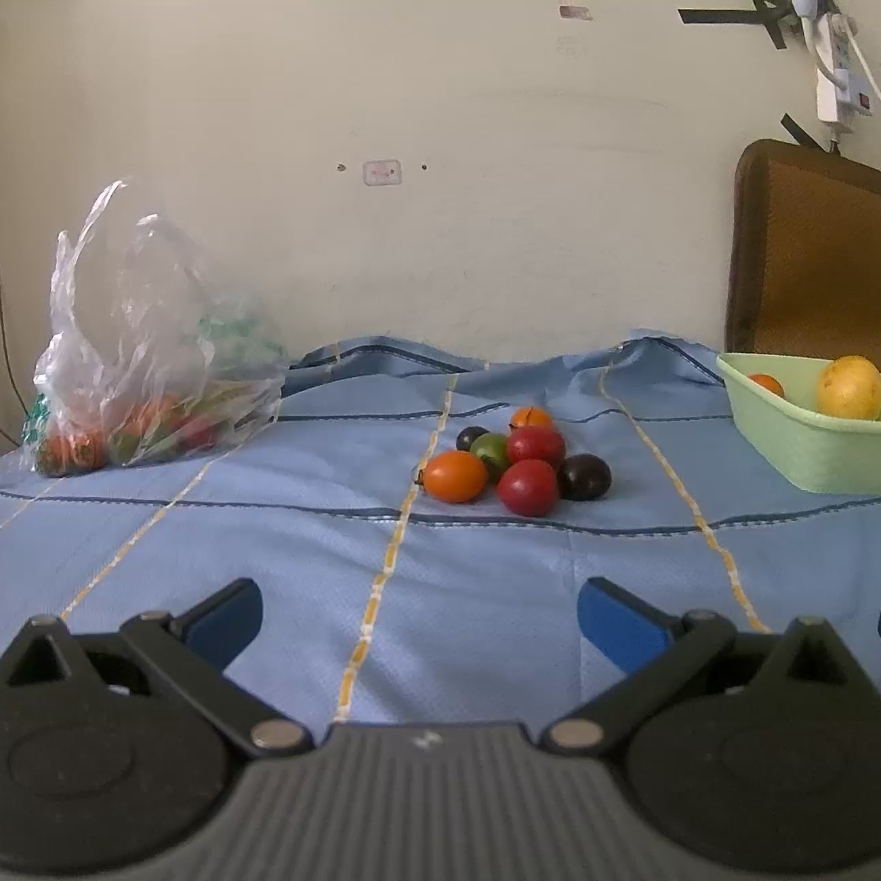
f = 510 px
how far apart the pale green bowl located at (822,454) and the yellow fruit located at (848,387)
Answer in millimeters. Approximately 124 mm.
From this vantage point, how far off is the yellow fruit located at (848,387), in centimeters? Approximately 28.0 cm.
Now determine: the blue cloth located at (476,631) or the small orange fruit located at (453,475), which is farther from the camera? The small orange fruit.
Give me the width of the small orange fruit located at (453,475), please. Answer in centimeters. Approximately 3.2 cm.
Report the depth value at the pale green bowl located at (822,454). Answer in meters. Approximately 0.221 m.
